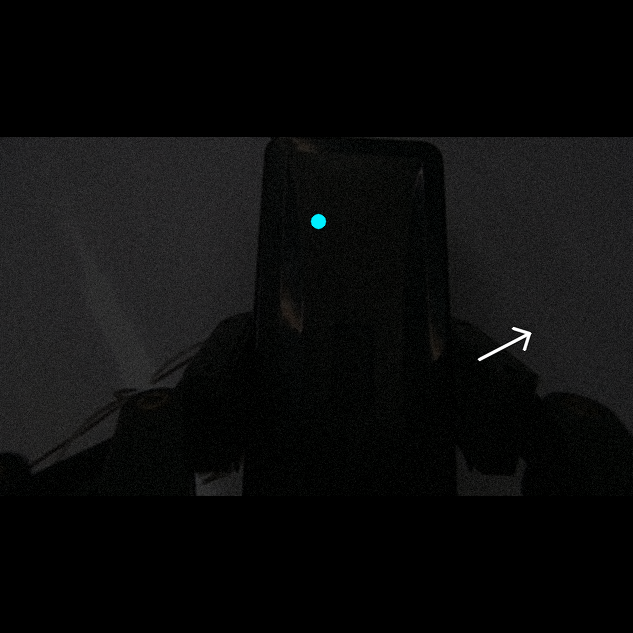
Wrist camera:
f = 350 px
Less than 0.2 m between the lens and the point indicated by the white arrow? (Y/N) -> Y.
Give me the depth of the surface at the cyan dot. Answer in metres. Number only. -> 0.082
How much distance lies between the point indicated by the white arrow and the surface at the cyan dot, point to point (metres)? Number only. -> 0.100
